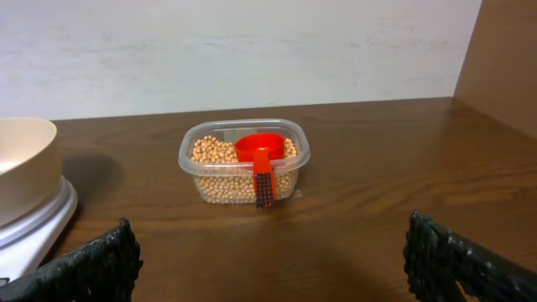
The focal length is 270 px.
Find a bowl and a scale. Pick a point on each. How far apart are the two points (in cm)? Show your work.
Bowl: pixel (25, 168), depth ≈ 25.7 cm
Scale: pixel (28, 236), depth ≈ 27.9 cm
Gap across the image ≈ 7.4 cm
Depth gap = 27.9 - 25.7 = 2.2 cm
Straight-line distance = √(gap across the image² + depth gap²) = √(7.4² + 2.2²) = 7.7 cm
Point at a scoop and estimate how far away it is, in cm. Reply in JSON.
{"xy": [260, 153], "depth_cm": 31.2}
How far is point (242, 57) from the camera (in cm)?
55.8
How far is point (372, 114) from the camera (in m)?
0.585
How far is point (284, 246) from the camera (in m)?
0.294
